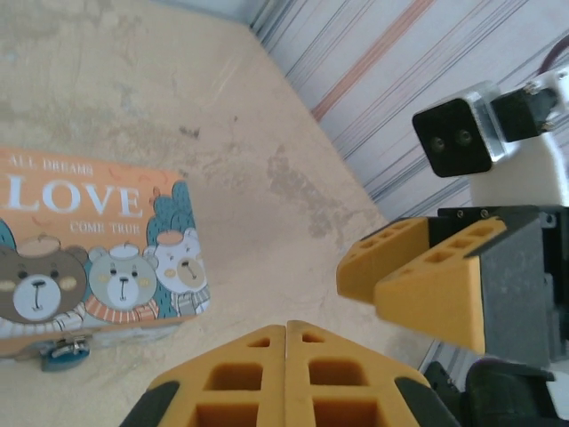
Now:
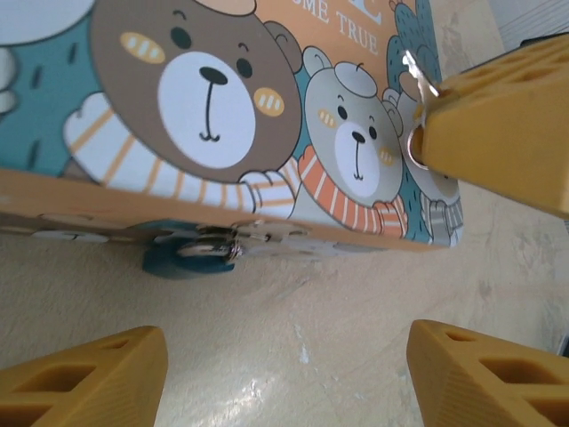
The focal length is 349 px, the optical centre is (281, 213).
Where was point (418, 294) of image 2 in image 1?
hidden
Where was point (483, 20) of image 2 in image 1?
[312, 140]
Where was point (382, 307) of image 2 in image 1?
hidden
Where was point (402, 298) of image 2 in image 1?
hidden
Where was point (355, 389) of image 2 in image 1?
out of view
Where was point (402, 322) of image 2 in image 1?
hidden
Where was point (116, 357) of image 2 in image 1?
on the gripper
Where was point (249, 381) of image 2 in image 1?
out of view
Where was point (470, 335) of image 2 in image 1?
on the gripper
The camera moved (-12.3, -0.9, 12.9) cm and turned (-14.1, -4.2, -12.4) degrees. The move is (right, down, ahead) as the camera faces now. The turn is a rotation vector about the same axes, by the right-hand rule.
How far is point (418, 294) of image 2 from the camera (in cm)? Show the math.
Same point in image 1: hidden, so can't triangulate
Depth: about 23.4 cm
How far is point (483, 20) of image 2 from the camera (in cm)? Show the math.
Same point in image 1: (312, 140)
Lens distortion: small
Corrected for the turn = (312, 140) rotated by (14.1, 4.2, 12.4) degrees = (368, 55)
Disparity in x = 368 - 483 = -115 px
Pixels from centre = 368 - 281 = 87 px
Depth = (focal length * move right - pixels from centre * move ahead) / disparity = (349 * (-12.3) - 87 * 12.9) / (-115) = (-4292.7 - 1122.3) / (-115) = -5415 / (-115) = 47.1 cm
